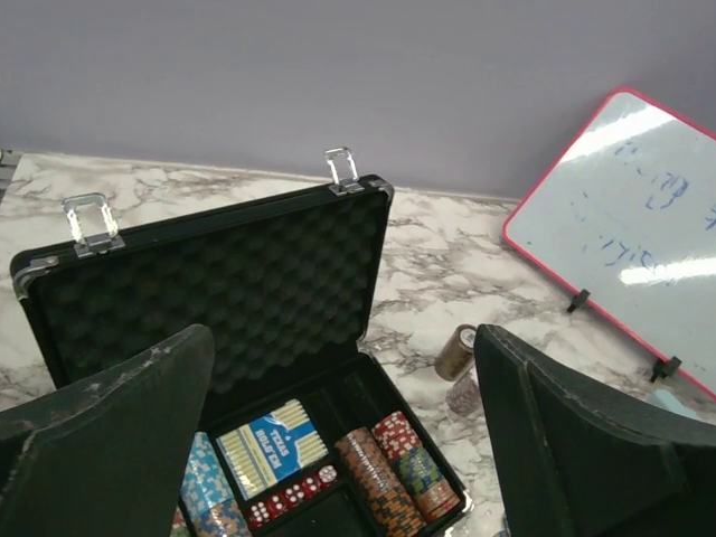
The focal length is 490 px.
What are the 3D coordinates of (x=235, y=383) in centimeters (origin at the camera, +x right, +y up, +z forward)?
(-12.2, -11.5, 48.5)

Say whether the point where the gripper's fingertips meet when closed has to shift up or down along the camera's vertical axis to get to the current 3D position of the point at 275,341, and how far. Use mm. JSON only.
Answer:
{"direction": "down", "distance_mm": 53}

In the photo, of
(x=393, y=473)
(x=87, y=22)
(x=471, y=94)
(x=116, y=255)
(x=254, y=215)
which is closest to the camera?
(x=116, y=255)

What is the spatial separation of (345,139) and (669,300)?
0.54 meters

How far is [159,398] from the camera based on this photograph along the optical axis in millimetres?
109

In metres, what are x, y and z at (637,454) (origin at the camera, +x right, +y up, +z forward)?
(0.036, -0.024, 0.061)

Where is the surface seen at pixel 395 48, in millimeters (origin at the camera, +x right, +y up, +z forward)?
(51, 296, 654)

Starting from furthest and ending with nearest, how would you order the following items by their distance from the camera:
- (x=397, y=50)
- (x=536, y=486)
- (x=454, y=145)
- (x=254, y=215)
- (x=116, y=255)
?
1. (x=454, y=145)
2. (x=397, y=50)
3. (x=254, y=215)
4. (x=116, y=255)
5. (x=536, y=486)

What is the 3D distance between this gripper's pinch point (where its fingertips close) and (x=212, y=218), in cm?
24.5

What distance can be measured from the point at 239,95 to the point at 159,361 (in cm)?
63.2

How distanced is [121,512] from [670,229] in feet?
2.60

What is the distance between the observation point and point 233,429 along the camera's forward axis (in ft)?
1.56

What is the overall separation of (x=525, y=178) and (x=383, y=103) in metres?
0.32

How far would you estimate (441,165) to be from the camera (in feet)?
2.69

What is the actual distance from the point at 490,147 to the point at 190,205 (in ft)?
1.60

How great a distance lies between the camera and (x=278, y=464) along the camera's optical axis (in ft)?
1.51

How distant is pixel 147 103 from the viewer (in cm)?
66.3

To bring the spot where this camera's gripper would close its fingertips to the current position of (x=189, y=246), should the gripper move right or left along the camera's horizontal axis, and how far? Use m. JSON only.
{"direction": "left", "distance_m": 0.120}

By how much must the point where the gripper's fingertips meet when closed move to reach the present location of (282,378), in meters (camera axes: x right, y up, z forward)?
(-0.075, -0.095, 0.361)

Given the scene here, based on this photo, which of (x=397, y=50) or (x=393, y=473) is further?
(x=397, y=50)

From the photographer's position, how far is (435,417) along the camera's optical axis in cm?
56.9

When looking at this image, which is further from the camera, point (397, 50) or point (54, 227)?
point (397, 50)

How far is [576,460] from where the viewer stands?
7.9cm

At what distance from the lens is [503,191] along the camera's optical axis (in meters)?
0.89

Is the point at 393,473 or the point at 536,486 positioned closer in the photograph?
the point at 536,486

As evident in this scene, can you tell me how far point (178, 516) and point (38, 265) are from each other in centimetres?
23.8

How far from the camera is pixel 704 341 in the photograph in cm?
66.3
